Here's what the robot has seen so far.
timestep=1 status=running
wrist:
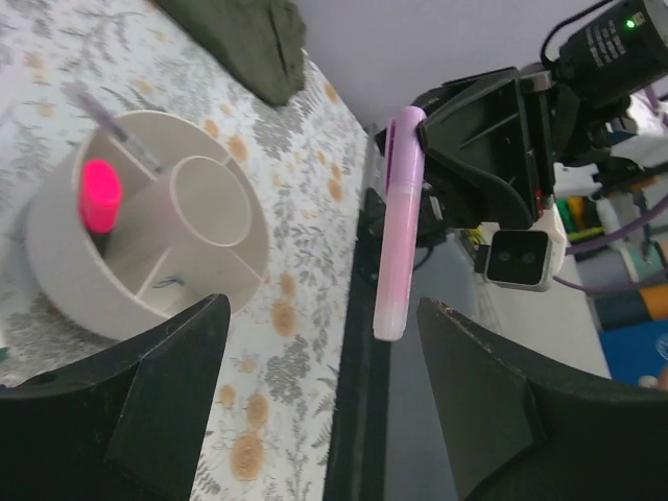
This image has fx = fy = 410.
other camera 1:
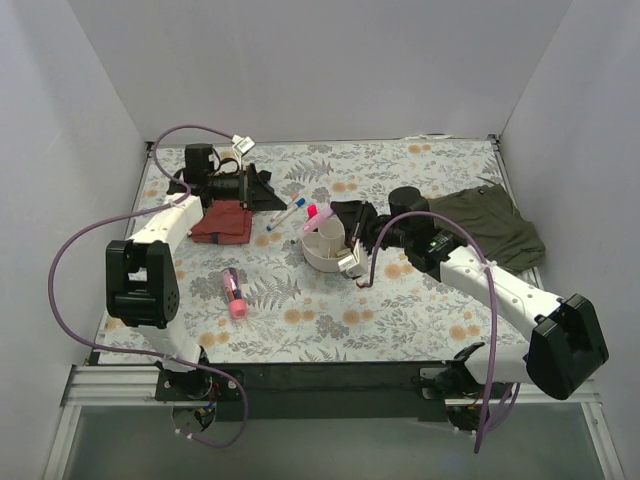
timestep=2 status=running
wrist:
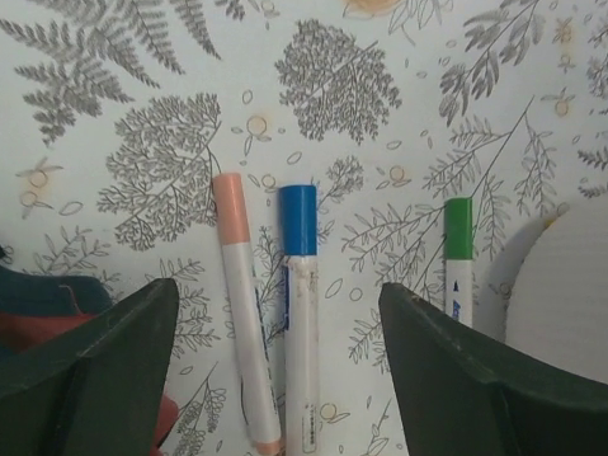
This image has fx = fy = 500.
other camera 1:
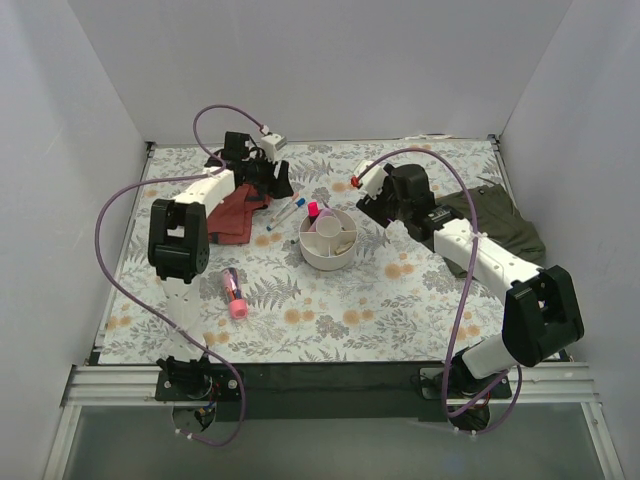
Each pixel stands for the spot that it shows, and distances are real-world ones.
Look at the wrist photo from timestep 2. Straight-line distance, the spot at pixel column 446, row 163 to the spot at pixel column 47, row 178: 7.3 inches.
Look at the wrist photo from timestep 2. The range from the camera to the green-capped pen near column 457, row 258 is 9.6 inches.
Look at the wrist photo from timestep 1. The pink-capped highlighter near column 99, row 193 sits 7.5 inches from the camera.
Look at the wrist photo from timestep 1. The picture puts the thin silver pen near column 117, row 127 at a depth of 9.5 inches.
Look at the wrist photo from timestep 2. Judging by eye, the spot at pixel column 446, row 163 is 10.0 inches from the camera.
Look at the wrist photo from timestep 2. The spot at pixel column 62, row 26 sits 8.1 inches from the camera.
